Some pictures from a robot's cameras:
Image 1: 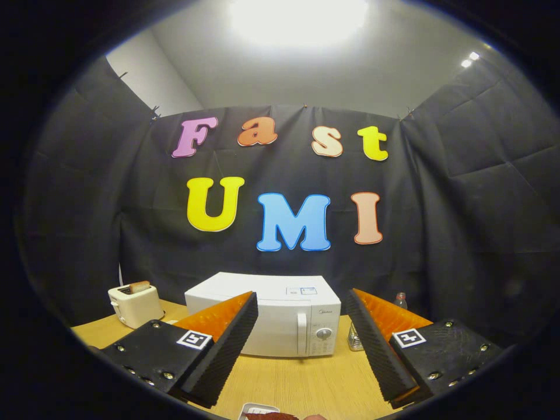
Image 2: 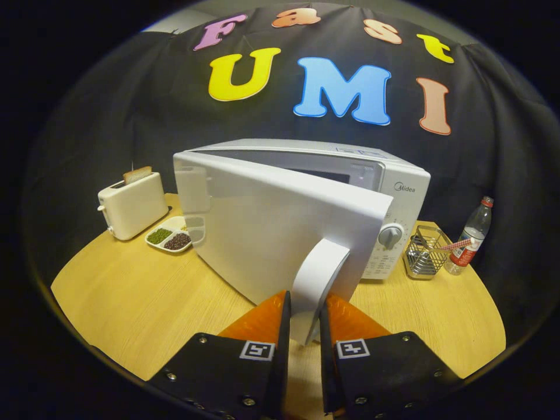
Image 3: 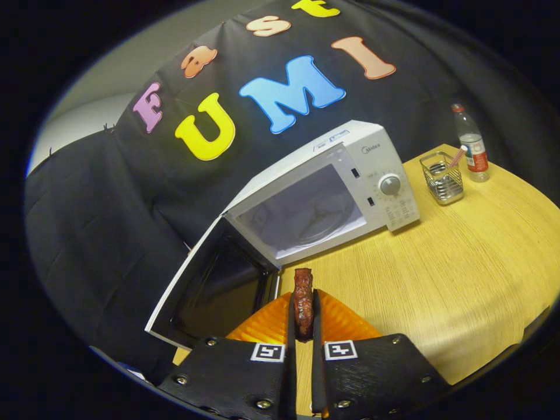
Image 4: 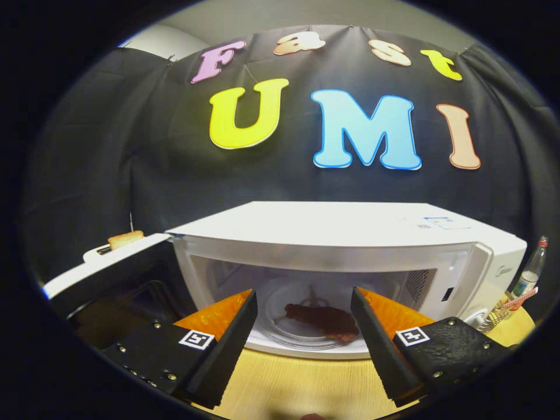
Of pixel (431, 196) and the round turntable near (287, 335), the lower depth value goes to the round turntable near (287, 335).
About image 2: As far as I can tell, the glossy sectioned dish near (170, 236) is 43.7 cm from the camera.
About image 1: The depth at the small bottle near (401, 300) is 37.1 cm.
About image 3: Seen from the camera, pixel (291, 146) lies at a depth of 72.1 cm.
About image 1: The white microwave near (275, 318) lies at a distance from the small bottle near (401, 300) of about 32.7 cm.
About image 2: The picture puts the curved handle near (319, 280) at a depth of 10.3 cm.
